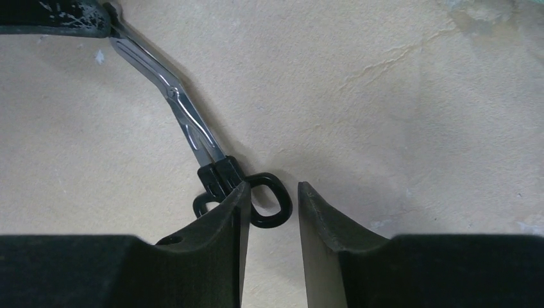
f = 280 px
Q1. Give me the range from the camera to the point at (x=443, y=220). (in cm) Round it. Digits only.
A1. 17

Q2. Give me the range from the camera to the point at (x=123, y=46). (in cm) Round it. Digits only.
A2. 15

Q3. Give me the range from the camera to the point at (x=382, y=172). (in cm) Round it. Digits only.
A3. 16

Q4. Give me the range from the camera to the point at (x=450, y=111). (in cm) Round it. Digits only.
A4. 15

